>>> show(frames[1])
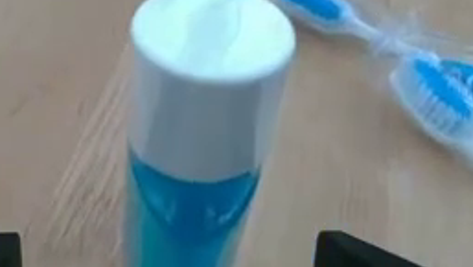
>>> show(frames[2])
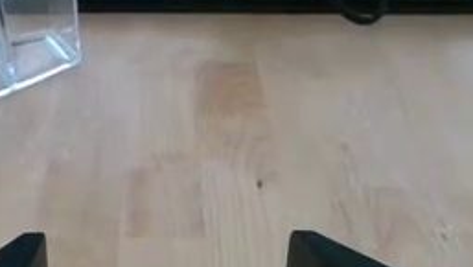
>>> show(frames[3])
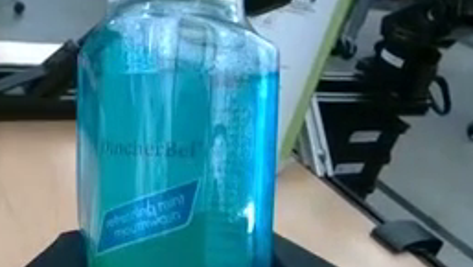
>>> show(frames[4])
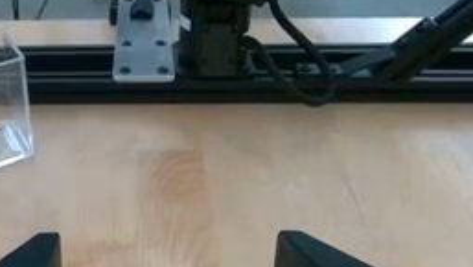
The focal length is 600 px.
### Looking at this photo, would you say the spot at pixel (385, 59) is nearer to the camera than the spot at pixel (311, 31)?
yes

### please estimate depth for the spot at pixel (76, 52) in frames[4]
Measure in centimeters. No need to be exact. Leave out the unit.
51

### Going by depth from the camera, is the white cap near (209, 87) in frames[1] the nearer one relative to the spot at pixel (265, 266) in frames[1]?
yes

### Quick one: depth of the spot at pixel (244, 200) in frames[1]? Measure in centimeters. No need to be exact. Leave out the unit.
9

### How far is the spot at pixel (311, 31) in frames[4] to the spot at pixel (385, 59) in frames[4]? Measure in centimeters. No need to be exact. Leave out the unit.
13

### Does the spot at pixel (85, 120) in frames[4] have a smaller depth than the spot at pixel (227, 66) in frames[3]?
no

